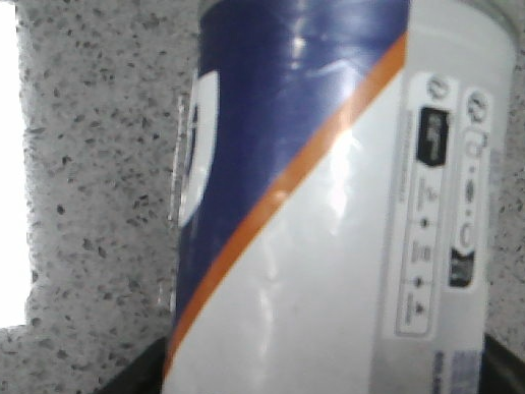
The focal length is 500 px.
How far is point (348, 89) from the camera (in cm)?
7.8
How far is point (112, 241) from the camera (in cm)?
14.1
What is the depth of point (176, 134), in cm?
14.7
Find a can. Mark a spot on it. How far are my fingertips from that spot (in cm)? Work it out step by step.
Where the fingertips would meet: pixel (321, 370), depth ≈ 11.7 cm
Can: pixel (348, 119), depth ≈ 7.8 cm
Ahead = object depth - fingertip depth = 7.8 - 11.7 = -3.9 cm
Right of the fingertips ≈ 0.3 cm
Down from the fingertips ≈ -4.9 cm
Total distance = √(ahead² + right² + down²) = √((-3.9)² + 0.3² + (-4.9)²) = 6.3 cm
